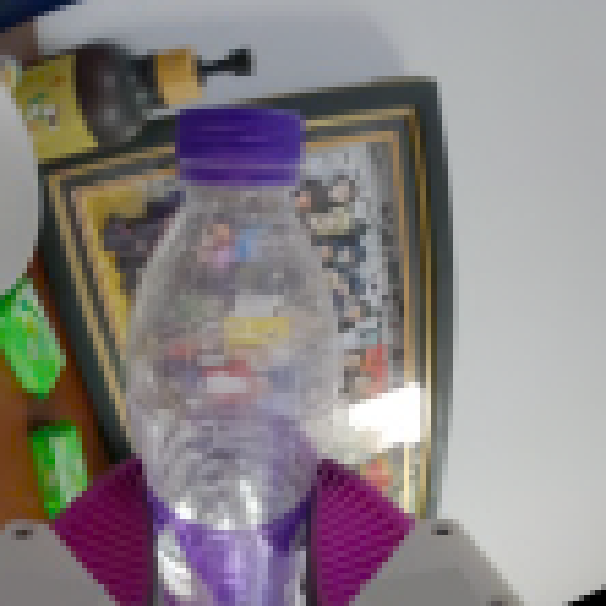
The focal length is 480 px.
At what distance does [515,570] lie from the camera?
2.420 feet

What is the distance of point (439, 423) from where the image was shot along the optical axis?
48.1 centimetres

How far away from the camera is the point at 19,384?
305mm

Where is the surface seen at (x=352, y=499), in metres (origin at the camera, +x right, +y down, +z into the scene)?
(0.014, 0.051, 0.118)

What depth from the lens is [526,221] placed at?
1.510 ft

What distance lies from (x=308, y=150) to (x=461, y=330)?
26.7 centimetres

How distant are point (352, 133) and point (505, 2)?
0.757 feet

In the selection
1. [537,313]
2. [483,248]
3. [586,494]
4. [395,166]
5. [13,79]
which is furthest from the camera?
[586,494]

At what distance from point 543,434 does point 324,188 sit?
471 millimetres

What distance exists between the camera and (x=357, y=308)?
0.43 meters

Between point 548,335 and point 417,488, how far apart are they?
0.778 ft

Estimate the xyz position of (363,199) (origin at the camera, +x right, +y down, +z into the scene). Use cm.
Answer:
(5.1, -8.5, 39.0)

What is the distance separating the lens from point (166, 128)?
325mm

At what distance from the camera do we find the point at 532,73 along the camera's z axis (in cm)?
39.9

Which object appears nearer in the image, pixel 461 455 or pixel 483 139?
pixel 483 139

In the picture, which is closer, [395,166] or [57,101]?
[57,101]

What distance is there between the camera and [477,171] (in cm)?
43.7
